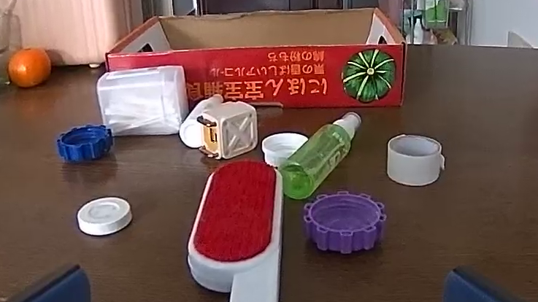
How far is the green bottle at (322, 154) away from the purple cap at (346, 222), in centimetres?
8.8

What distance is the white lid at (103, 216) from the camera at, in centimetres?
38.2

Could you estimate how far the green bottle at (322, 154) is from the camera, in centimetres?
42.3

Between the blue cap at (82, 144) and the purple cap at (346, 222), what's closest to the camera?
purple cap

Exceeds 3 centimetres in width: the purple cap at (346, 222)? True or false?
True.

